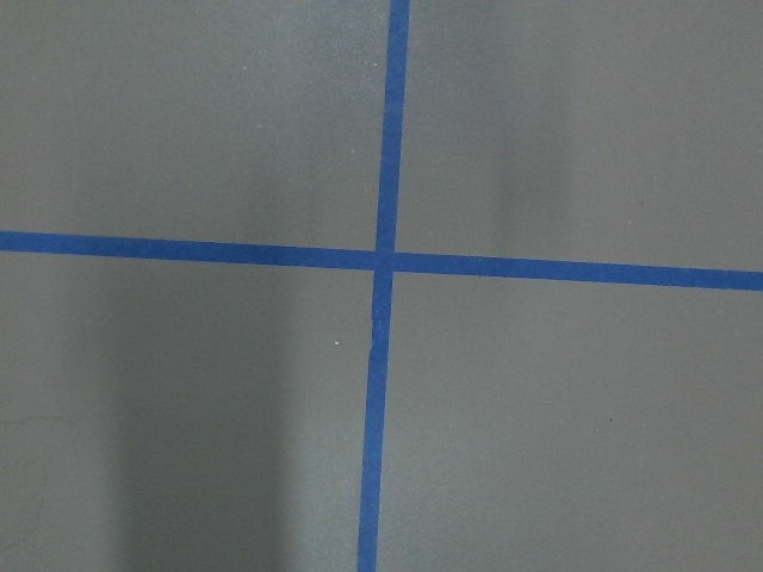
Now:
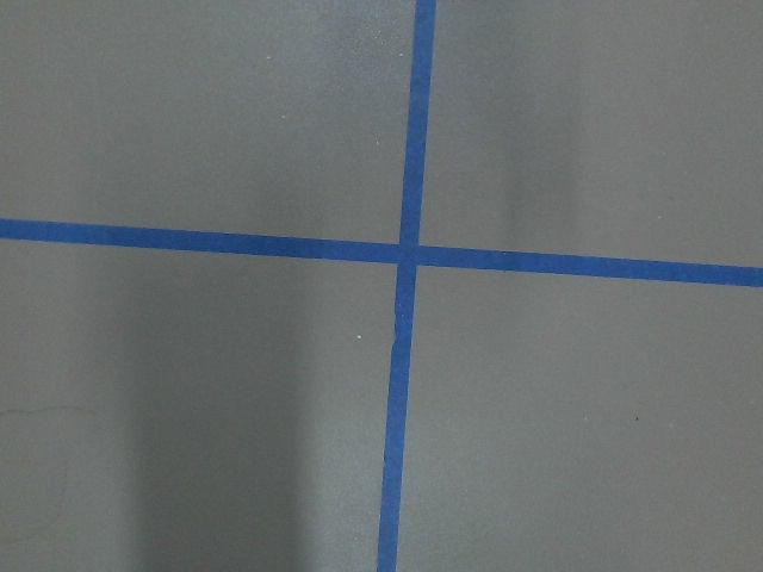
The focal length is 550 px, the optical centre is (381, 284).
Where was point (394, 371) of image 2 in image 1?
[371, 376]
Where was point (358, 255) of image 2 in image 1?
[335, 262]
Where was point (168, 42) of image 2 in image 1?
[145, 53]
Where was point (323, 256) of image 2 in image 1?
[301, 264]
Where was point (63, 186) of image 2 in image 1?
[42, 197]
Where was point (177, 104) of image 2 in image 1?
[154, 114]
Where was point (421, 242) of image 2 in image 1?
[397, 249]
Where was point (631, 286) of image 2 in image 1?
[604, 290]
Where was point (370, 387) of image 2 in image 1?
[348, 393]
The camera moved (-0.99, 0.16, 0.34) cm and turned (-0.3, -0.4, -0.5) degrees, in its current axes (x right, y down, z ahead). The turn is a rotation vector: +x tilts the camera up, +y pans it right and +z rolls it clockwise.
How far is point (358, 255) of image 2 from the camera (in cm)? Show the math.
Match in image 1: (335, 262)
Lens distortion: small
Corrected for the turn = (335, 262) rotated by (0.3, 0.4, 0.5) degrees = (339, 259)
Shift in x = 339 - 358 = -19 px
Pixels from centre = 339 - 381 = -42 px
Depth = (focal length * move right - pixels from centre * move ahead) / shift = (550 * (-0.99) - (-42) * 0.34) / (-19) = (-544.5 - (-14.28)) / (-19) = -530.22 / (-19) = 27.9 cm
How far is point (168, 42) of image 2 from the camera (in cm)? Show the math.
Match in image 1: (145, 53)
Lens distortion: small
Corrected for the turn = (145, 53) rotated by (0.3, 0.4, 0.5) degrees = (151, 48)
Shift in x = 151 - 168 = -17 px
Pixels from centre = 151 - 381 = -230 px
Depth = (focal length * move right - pixels from centre * move ahead) / shift = (550 * (-0.99) - (-230) * 0.34) / (-17) = (-544.5 - (-78.2)) / (-17) = -466.3 / (-17) = 27.4 cm
